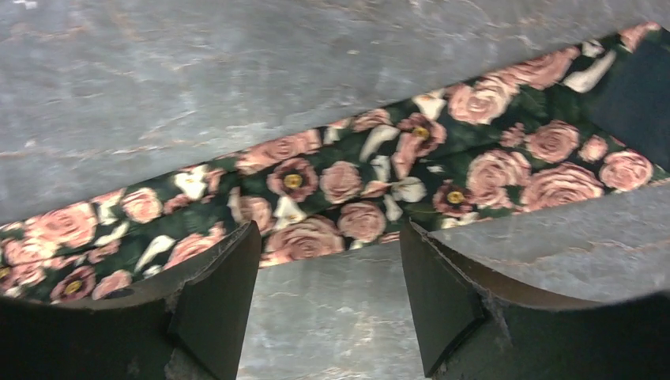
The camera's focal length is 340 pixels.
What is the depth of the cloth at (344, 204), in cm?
18.3
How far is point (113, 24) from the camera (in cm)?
18.1
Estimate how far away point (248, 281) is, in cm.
12.8
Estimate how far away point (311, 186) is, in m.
0.18
